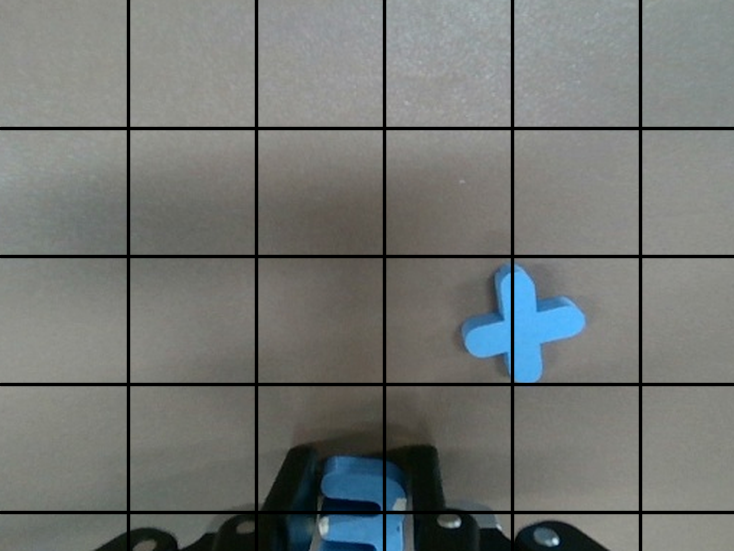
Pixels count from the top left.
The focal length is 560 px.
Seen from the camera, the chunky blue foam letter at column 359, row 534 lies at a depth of 0.15 m.
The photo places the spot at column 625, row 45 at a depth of 0.12 m.
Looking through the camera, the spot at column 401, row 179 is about 0.13 m away.
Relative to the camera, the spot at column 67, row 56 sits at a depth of 0.13 m.
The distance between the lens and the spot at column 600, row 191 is 0.13 m.
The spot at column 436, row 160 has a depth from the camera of 0.13 m.
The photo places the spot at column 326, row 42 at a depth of 0.13 m.
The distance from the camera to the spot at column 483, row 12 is 0.12 m.
